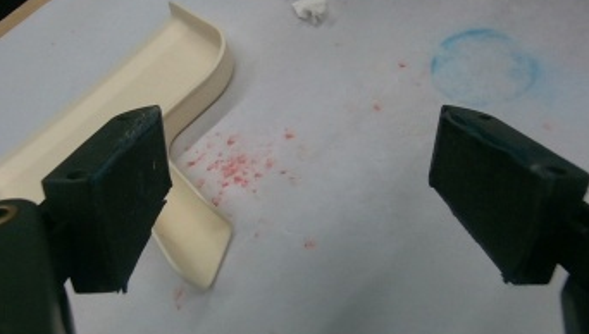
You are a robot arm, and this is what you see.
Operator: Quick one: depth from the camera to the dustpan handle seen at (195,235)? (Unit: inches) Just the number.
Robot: 6.8
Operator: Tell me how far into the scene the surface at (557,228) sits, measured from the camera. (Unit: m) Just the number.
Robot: 0.075
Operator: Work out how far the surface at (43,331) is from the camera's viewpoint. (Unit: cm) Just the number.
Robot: 4.8
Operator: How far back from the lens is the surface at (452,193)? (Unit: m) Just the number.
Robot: 0.099
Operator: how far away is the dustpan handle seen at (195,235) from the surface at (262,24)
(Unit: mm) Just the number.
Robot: 147
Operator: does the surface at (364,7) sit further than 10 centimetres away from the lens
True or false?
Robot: true
